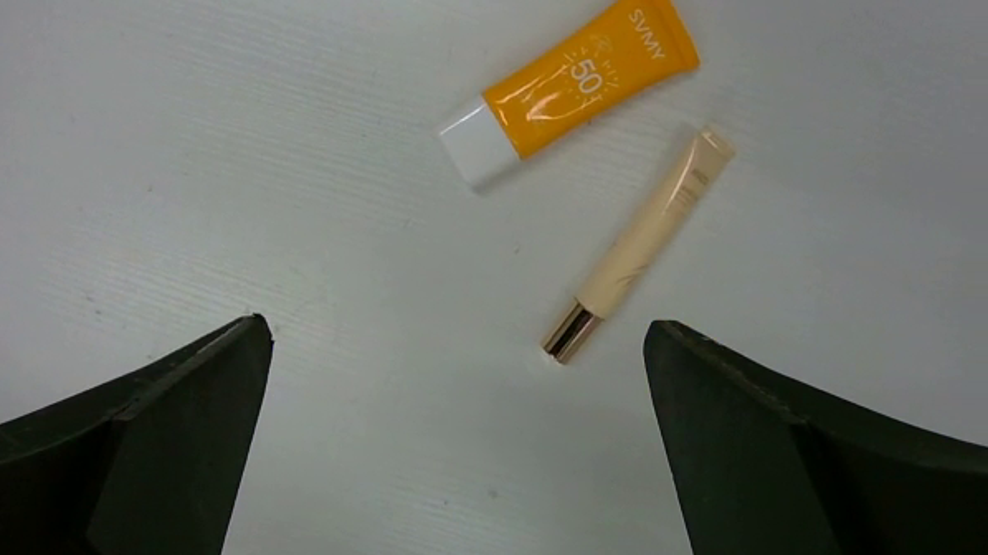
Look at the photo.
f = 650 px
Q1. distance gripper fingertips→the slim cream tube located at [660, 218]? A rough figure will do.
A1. The separation between the fingertips and the slim cream tube located at [660, 218] measures 17 centimetres.

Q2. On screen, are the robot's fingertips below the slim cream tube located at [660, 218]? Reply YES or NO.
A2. YES.

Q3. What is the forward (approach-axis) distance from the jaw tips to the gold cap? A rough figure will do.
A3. Ignoring sideways offset, the gold cap is ahead of the fingertips along the tool axis by 9 centimetres.

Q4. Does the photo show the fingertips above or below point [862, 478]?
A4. The fingertips appear above point [862, 478] in the photo.

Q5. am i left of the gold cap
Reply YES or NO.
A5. YES

